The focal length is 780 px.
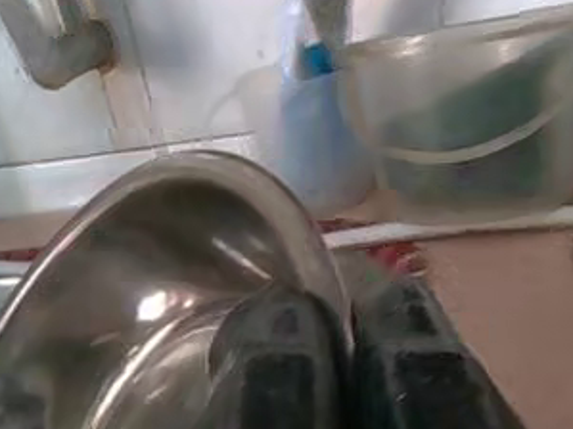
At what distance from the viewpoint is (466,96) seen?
0.346 meters

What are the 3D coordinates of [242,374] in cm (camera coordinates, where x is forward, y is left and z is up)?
(7.3, 0.4, -1.5)

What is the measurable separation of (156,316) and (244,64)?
0.304 meters

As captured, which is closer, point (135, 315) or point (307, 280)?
point (307, 280)

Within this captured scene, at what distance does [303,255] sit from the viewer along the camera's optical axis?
10.7 centimetres

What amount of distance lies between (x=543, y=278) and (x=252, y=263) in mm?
218

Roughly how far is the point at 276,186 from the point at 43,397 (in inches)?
4.46

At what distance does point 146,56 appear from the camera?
1.592 feet

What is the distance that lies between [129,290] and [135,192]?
3.3 cm

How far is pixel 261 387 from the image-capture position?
71 millimetres

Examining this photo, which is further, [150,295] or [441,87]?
[441,87]

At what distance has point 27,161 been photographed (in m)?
0.531

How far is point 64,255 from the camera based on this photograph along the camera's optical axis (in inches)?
7.33

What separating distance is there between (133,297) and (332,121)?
241 millimetres

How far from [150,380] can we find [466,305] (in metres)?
0.175

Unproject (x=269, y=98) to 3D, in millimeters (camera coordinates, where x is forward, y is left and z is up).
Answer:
(423, 10, 62)

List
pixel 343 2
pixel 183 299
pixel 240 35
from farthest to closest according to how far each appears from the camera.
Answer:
pixel 240 35
pixel 343 2
pixel 183 299

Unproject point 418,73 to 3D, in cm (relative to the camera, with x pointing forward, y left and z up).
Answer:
(35.1, -5.8, 6.2)

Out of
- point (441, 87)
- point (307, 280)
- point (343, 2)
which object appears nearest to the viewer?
point (307, 280)

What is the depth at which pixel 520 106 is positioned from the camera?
34.6 cm

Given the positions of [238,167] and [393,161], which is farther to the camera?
[393,161]

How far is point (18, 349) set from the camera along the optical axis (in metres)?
0.197

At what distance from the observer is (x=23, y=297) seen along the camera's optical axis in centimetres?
19.2
